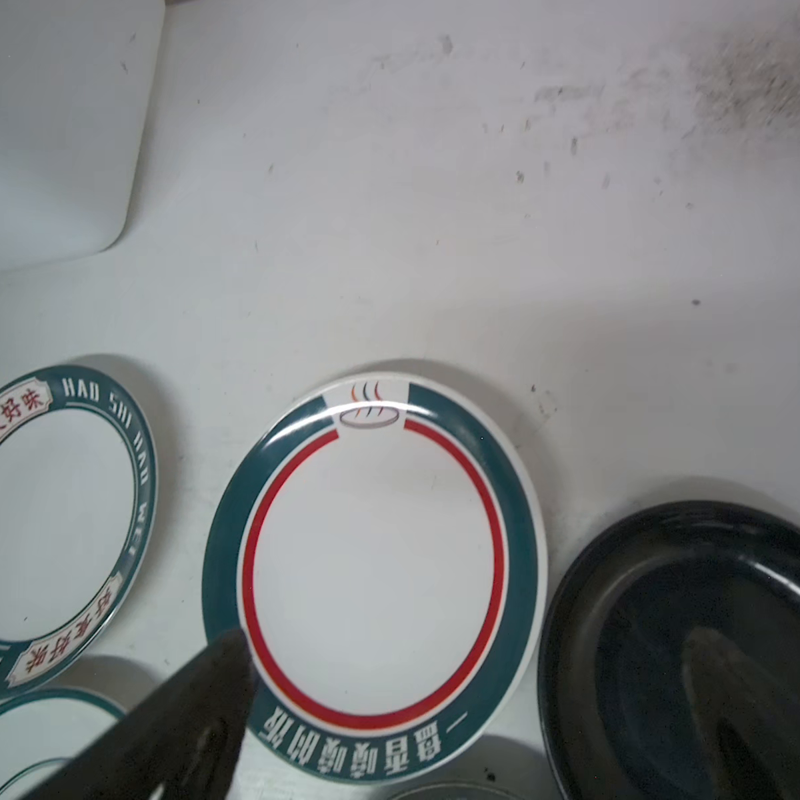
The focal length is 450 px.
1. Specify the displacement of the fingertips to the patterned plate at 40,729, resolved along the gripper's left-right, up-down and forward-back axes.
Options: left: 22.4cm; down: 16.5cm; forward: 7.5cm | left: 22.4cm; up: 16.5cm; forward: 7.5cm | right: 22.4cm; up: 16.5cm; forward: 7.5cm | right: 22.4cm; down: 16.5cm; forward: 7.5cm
left: 22.4cm; down: 16.5cm; forward: 7.5cm
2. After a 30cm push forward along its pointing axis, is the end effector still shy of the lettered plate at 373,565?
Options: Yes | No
No
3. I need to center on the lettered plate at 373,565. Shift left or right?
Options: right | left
left
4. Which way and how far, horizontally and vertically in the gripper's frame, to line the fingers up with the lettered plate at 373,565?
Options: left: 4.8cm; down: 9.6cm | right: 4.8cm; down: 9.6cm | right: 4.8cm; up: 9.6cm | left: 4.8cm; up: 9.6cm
left: 4.8cm; down: 9.6cm
